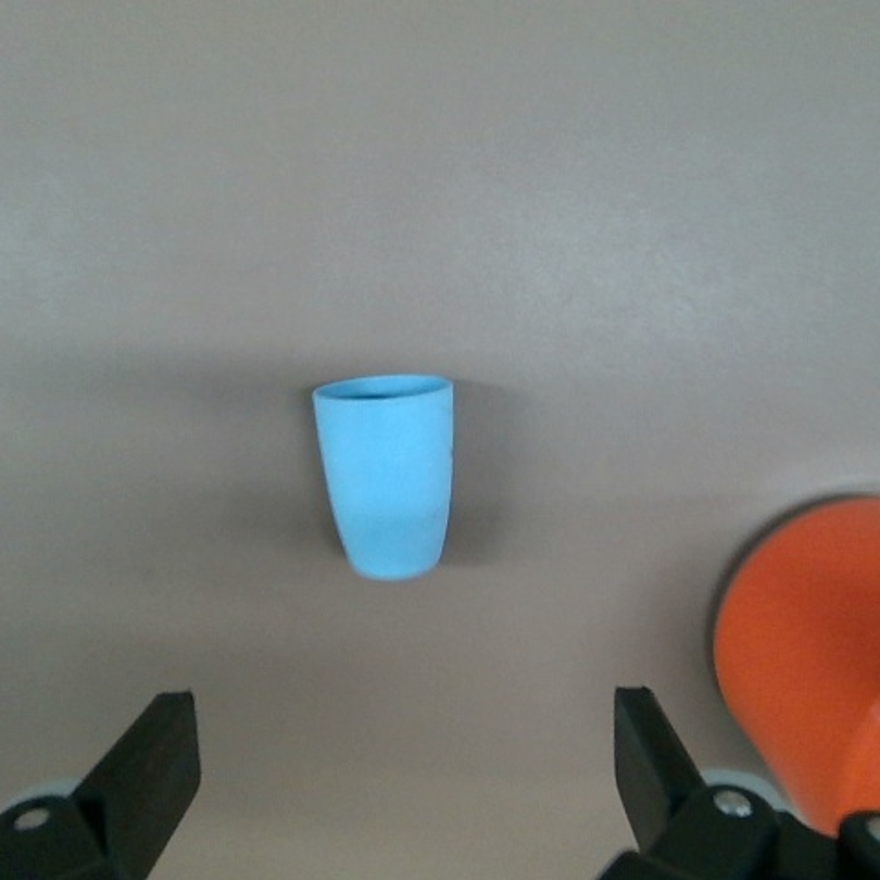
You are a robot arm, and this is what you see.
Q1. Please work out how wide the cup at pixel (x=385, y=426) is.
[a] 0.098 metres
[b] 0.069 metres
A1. b

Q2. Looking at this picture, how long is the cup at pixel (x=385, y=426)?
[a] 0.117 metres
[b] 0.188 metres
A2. a

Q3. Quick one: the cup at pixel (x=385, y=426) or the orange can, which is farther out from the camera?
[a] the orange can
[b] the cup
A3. b

